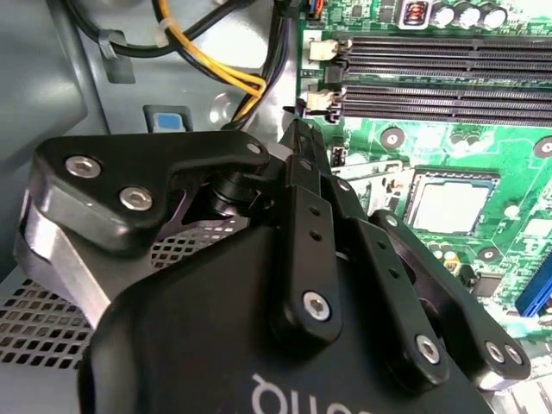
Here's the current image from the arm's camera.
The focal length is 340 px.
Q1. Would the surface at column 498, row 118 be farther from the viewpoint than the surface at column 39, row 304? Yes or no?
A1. Yes

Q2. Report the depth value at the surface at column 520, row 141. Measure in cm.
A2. 16.6cm

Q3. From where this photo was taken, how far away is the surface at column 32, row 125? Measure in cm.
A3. 14.1cm

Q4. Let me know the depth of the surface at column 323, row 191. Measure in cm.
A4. 13.5cm

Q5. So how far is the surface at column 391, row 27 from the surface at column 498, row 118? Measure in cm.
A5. 6.6cm

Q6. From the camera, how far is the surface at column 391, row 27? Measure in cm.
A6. 14.2cm

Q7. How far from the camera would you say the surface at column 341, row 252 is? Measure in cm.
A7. 11.1cm

